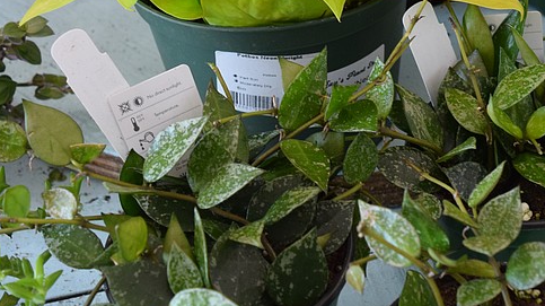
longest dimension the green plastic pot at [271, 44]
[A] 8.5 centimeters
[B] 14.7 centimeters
B
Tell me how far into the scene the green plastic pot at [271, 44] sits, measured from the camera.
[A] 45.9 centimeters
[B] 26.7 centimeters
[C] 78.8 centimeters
C
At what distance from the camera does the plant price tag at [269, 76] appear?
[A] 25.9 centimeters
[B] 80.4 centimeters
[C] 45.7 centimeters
B
